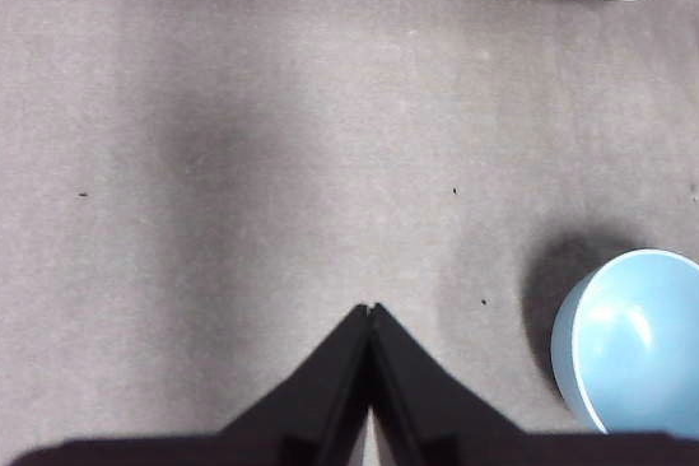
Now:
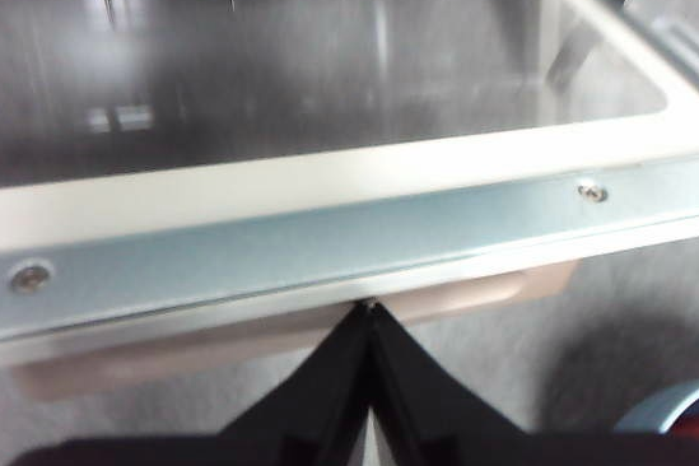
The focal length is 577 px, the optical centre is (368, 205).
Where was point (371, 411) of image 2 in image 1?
on the gripper
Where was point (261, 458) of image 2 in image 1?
on the gripper
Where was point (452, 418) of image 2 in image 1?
on the gripper
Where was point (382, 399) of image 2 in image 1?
on the gripper
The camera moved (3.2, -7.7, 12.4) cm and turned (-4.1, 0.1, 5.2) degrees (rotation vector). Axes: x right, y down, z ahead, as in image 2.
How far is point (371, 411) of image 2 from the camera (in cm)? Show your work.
Same point in image 1: it moves with the camera, so can't triangulate
Estimated depth ≈ 11.9 cm
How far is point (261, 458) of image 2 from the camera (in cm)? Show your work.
Same point in image 1: it moves with the camera, so can't triangulate
Estimated depth ≈ 5.5 cm
